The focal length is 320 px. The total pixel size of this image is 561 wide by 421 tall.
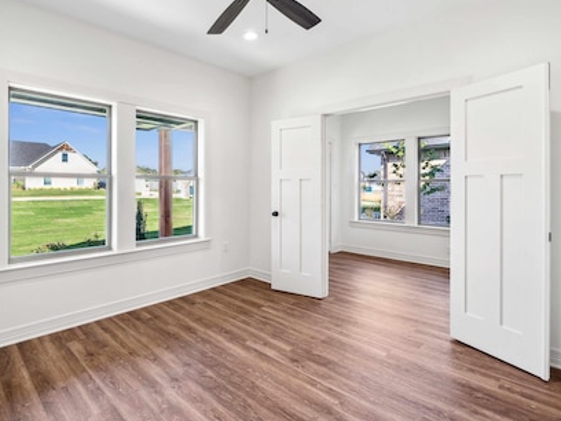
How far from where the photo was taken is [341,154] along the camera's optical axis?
21.6 feet

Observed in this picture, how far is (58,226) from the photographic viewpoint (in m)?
2.79

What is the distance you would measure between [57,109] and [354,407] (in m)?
3.35

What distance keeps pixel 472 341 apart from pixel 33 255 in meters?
3.71

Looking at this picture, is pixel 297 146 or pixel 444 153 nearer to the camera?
pixel 297 146

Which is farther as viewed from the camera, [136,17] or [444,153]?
[444,153]

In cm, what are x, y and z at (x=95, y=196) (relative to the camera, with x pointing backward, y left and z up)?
(-303, 190, 15)

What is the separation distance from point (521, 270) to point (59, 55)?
13.1 ft

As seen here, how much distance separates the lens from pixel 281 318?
3119mm

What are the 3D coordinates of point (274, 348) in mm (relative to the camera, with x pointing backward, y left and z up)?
(-2524, 75, -1076)

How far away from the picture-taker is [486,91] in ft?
8.60

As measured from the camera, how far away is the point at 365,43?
3.46m

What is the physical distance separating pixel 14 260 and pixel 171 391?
5.94 ft

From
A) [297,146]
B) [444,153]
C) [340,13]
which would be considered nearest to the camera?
[340,13]

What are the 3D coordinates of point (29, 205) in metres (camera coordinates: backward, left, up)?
(-2.58, 2.26, 0.04)

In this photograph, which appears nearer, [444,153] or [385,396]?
[385,396]

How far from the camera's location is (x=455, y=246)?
2843 millimetres

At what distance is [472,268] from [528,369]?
27.9 inches

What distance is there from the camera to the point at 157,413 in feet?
5.65

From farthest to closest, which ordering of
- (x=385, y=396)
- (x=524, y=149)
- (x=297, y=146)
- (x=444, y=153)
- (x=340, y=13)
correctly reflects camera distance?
(x=444, y=153) → (x=297, y=146) → (x=340, y=13) → (x=524, y=149) → (x=385, y=396)

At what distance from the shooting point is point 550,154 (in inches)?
100

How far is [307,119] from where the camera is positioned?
12.2 feet

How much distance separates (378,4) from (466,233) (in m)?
2.01
